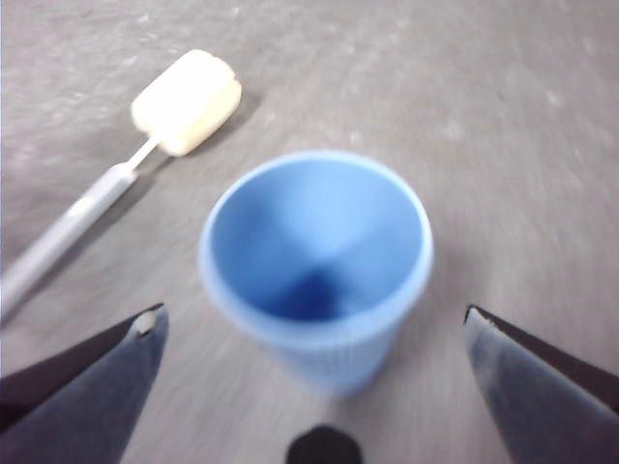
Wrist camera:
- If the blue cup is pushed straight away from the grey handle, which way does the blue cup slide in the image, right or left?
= right
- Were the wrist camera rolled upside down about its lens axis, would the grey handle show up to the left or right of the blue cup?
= right
